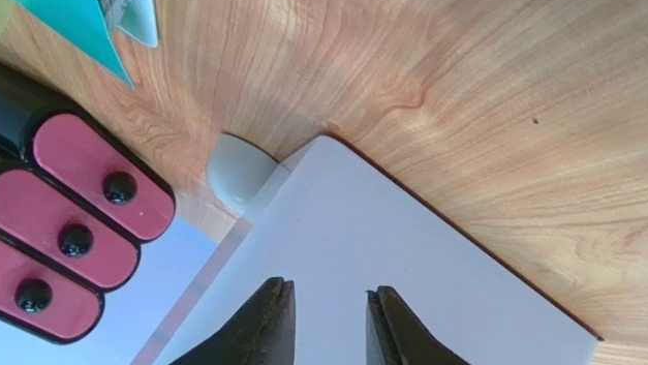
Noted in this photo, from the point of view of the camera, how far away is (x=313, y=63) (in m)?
0.204

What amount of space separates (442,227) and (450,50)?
111mm

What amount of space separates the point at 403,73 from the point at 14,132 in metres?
0.452

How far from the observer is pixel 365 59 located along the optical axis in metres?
0.181

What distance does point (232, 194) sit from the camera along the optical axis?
33.3 centimetres

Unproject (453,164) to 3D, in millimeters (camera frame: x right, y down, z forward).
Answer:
(40, -5, 207)

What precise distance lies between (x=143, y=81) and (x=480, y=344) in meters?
0.219

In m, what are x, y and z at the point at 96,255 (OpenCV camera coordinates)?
(-0.212, 0.069, 0.620)

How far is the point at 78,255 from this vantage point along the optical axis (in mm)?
595

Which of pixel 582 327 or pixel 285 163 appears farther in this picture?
pixel 285 163

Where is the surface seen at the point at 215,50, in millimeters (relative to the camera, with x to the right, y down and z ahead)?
(-39, -48, 245)

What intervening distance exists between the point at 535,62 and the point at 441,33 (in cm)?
2.2

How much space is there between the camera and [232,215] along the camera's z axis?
0.601 meters

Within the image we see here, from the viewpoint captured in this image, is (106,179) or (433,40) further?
(106,179)

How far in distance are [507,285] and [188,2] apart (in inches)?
6.14

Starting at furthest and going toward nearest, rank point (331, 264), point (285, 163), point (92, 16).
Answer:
point (285, 163) > point (331, 264) > point (92, 16)

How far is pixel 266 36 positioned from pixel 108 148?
42.0 cm

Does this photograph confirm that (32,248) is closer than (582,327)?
No

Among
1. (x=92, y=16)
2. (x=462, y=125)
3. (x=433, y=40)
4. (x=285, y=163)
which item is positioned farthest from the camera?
(x=285, y=163)

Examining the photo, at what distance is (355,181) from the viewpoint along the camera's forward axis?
0.245 metres

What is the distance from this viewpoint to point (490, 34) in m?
0.137

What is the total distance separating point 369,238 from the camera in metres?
0.243

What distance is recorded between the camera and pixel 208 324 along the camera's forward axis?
227mm
